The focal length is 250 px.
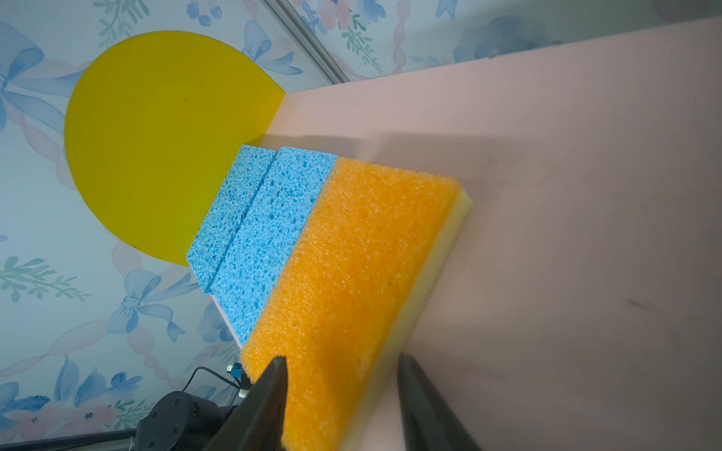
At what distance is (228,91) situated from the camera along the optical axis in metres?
0.239

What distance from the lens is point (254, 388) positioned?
75mm

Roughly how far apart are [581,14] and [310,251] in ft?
1.522

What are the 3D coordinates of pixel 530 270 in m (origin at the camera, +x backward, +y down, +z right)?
(-0.084, 0.014, 0.063)

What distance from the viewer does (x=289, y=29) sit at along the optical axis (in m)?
0.588

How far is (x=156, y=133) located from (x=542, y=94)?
0.864 ft

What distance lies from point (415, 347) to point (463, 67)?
132 mm

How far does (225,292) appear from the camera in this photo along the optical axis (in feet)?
0.589

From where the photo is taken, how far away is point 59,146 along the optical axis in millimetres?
410

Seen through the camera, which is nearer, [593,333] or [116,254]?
[593,333]

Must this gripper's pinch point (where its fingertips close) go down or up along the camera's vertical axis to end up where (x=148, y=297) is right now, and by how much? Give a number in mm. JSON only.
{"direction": "down", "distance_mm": 97}

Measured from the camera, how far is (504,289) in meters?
0.087

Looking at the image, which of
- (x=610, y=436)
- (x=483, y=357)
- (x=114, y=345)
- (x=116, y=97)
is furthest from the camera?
(x=114, y=345)

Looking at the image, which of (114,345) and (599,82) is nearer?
(599,82)

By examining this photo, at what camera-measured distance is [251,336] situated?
13.3 cm

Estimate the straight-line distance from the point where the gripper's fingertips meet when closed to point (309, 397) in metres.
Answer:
0.019

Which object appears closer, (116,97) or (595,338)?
(595,338)

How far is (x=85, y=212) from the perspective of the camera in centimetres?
45.1

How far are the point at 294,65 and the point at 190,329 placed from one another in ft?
2.201

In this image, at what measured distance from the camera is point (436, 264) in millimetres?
98

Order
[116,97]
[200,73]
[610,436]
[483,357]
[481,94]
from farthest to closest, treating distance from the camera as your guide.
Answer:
[200,73], [116,97], [481,94], [483,357], [610,436]

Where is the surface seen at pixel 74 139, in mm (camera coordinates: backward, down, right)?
(-185, -59, -196)

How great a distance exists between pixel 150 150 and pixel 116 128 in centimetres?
2.5

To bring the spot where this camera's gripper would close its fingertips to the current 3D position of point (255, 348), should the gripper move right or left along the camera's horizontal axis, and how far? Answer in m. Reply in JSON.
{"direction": "left", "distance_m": 0.043}

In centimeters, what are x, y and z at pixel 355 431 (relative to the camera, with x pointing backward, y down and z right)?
(-9.6, 7.3, 0.5)

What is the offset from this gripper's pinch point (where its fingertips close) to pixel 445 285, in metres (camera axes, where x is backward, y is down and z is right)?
(-0.006, -0.028, 0.042)

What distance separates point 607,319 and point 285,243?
13.8 cm
